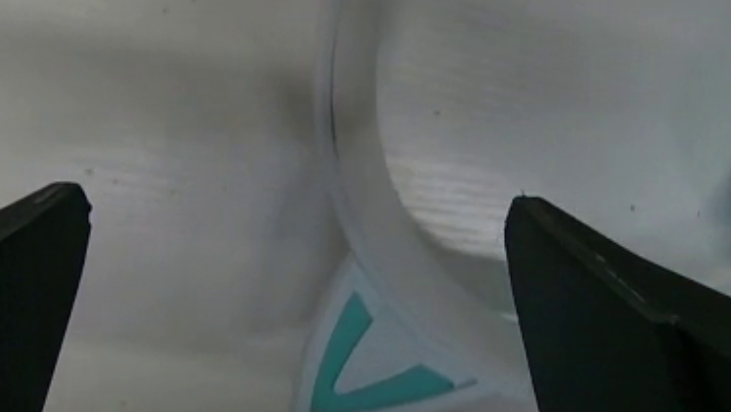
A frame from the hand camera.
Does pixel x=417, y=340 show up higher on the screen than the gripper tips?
no

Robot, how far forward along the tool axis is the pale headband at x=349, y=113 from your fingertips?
4.4cm

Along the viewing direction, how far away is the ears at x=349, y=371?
19.2cm

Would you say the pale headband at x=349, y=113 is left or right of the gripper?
right

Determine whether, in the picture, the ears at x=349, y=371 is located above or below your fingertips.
below

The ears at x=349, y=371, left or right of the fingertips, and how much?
right: 1.3cm

